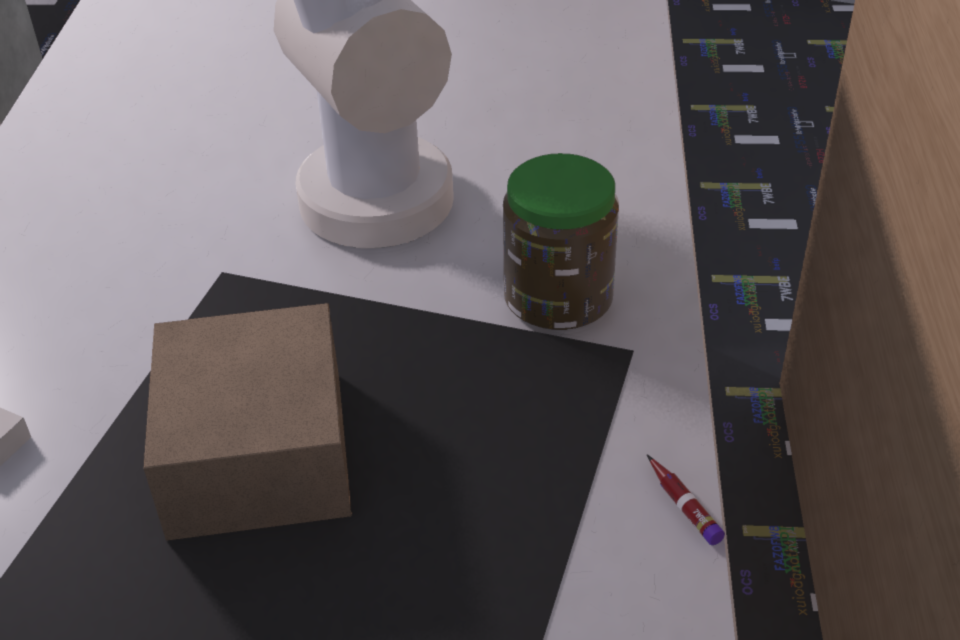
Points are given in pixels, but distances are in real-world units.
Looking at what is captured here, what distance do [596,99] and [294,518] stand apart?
1.941 feet

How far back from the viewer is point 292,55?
39.80 inches

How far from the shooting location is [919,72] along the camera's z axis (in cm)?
122.2

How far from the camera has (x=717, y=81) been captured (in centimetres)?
261.4

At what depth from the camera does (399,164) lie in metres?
1.051

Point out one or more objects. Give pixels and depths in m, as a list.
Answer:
- marker (688, 504): 0.833 m

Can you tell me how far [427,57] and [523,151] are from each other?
8.59 inches

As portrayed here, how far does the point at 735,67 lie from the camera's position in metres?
2.655

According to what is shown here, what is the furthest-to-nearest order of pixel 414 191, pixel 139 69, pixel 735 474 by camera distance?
1. pixel 735 474
2. pixel 139 69
3. pixel 414 191

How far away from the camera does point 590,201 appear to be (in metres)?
0.916

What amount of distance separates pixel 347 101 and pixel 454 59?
1.199ft

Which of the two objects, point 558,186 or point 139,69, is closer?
point 558,186

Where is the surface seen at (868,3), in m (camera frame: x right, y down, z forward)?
(0.454, -0.370, 1.432)

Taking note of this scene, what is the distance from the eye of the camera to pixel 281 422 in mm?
810

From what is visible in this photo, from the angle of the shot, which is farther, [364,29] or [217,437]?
[364,29]

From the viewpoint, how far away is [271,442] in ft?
2.616

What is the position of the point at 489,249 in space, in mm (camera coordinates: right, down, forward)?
(8, -61, 1064)

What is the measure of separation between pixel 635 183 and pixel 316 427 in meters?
0.455
